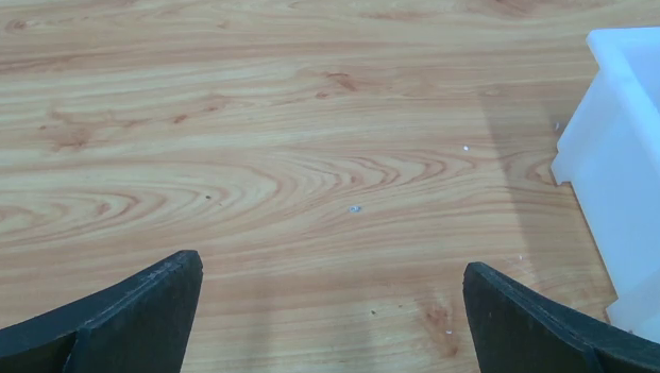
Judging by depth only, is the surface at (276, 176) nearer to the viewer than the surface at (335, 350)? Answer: no
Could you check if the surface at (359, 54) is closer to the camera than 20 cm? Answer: no
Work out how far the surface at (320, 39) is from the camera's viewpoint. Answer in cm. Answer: 35.3 cm from the camera.
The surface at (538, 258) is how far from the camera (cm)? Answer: 24.2 cm from the camera.
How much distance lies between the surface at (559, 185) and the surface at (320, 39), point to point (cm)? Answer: 19.9 cm or so.
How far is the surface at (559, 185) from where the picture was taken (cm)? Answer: Approximately 26.9 cm.
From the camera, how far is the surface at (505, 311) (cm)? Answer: 11.2 cm or so.
